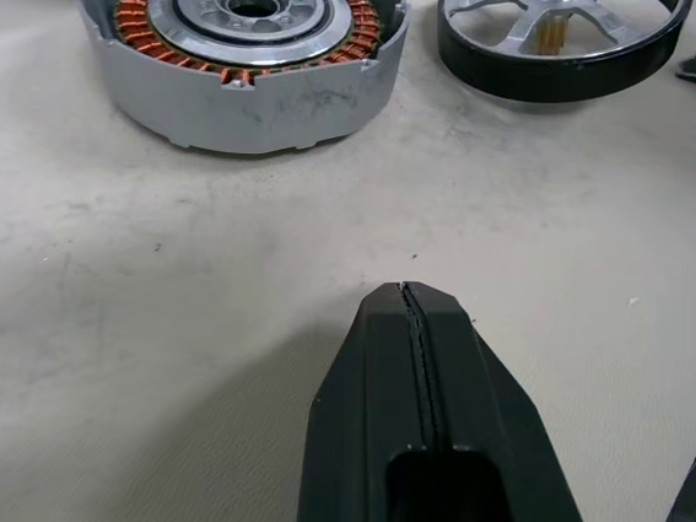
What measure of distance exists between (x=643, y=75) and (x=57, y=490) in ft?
0.608

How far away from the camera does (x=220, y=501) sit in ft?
0.276

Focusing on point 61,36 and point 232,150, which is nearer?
point 232,150

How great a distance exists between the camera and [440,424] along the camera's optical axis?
0.197 feet

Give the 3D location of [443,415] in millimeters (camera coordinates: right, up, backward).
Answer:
(12, -19, -61)

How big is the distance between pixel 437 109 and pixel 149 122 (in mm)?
87

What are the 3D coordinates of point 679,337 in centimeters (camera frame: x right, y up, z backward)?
(8.1, -1.9, -11.5)

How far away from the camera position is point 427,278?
0.381 ft

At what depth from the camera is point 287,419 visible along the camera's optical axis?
93 millimetres

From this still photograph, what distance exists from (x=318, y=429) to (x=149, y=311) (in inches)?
2.20

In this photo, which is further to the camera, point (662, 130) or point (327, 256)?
point (662, 130)

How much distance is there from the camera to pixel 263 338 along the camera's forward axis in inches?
4.05

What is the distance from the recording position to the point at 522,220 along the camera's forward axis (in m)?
0.131

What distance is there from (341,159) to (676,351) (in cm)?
9.8

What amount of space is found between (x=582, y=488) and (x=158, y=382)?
0.085 metres

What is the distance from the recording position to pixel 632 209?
0.138m

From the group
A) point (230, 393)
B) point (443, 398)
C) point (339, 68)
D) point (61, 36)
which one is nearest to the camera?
point (443, 398)

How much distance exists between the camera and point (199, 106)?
11.5 centimetres

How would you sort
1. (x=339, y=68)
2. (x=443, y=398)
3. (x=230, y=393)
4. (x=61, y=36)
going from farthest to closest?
(x=61, y=36)
(x=339, y=68)
(x=230, y=393)
(x=443, y=398)

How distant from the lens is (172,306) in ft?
0.344

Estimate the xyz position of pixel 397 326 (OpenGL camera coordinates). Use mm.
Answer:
(8, -10, -76)

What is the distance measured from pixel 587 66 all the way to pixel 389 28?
61mm

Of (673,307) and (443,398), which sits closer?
(443,398)
